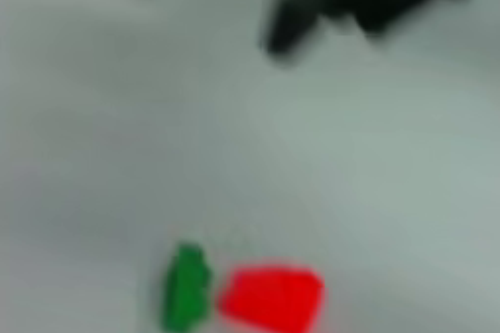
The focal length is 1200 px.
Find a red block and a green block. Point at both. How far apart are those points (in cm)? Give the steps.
Red block: pixel (272, 298), depth ≈ 41.7 cm
Green block: pixel (186, 306), depth ≈ 40.1 cm
Offset across the image ≈ 2.9 cm
Depth offset = 41.7 − 40.1 = 1.6 cm
Distance = √(offset across the image² + depth offset²) = √(2.9² + 1.6²) = 3.3 cm
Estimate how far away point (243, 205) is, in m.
0.473
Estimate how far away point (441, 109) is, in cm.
57.9
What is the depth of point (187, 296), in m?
0.402
